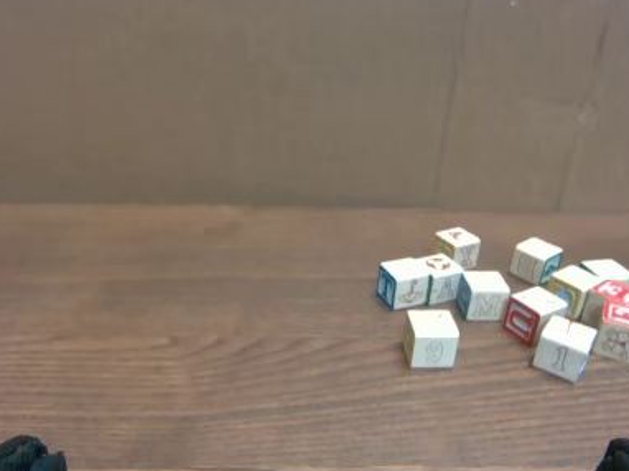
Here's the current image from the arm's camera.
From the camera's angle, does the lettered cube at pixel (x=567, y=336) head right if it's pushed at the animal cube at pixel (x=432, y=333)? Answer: no
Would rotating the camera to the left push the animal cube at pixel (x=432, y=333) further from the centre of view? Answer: yes
